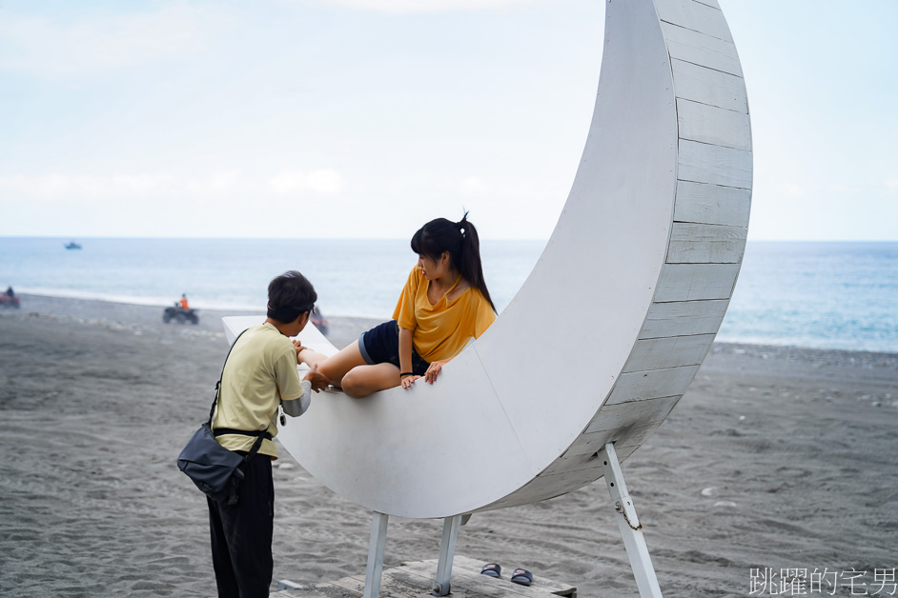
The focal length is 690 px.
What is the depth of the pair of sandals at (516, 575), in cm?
379.8
